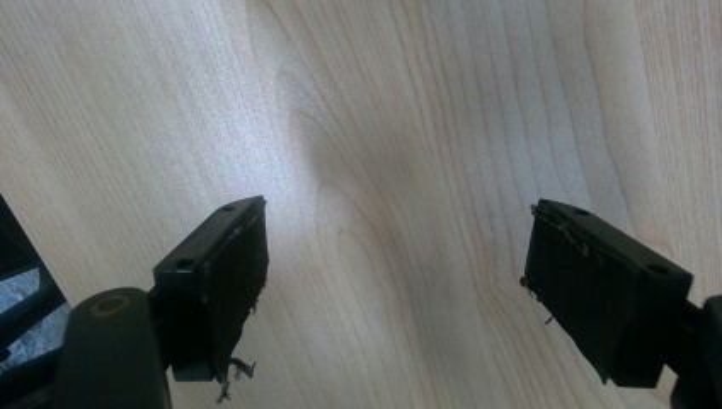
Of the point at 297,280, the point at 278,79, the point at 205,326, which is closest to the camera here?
the point at 205,326

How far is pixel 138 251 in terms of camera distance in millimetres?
154

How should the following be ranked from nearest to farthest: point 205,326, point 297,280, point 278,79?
point 205,326 → point 278,79 → point 297,280

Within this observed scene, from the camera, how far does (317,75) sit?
0.450 feet

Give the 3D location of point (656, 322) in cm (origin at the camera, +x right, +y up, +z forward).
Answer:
(5.6, -2.2, 6.9)

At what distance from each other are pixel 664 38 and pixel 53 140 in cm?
23.3

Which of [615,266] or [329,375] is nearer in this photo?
[615,266]

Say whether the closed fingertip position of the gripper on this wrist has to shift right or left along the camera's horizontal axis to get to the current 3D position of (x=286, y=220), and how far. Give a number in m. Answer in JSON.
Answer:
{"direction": "left", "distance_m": 0.039}

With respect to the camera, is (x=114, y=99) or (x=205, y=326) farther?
(x=114, y=99)

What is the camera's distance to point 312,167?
146 millimetres

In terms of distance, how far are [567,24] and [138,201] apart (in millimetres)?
177

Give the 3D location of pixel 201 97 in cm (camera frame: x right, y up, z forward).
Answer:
(-5.9, 4.1, 13.9)

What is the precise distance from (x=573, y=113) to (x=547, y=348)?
104 mm

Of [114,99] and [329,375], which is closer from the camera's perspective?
[114,99]

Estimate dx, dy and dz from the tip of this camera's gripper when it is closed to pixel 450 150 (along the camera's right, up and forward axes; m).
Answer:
(0.027, 0.030, 0.032)

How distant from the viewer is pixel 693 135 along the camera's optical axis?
143mm

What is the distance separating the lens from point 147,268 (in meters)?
0.156

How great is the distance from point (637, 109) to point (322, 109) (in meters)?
0.121

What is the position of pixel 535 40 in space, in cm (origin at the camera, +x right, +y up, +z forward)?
(6.4, 6.1, 13.4)

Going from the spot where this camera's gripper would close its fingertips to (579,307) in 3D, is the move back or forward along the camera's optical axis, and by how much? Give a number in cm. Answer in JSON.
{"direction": "back", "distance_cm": 2.9}

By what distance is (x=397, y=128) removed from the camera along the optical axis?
142 millimetres

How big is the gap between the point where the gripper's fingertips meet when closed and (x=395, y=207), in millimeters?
39

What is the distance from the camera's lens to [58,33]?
133 mm

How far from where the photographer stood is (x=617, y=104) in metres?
0.140

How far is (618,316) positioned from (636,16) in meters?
0.119

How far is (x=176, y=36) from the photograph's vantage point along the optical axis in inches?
5.25

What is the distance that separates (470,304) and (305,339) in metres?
0.075
